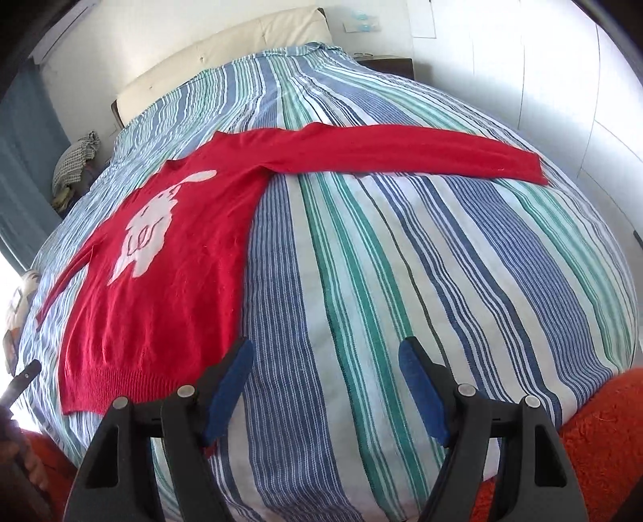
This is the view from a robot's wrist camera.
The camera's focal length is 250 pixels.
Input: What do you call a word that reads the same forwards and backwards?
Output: A palindrome
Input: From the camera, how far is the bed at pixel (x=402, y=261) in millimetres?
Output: 166 millimeters
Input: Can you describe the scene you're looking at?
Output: I'm looking at a bedroom with a bed that has a cream headboard. A red sweater with a white design is spread out on top of the bed cover. There is a blue-grey curtain on the left and white panelling along the right side.
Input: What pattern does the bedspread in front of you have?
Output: Blue, green and white stripes
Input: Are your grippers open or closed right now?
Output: They look open
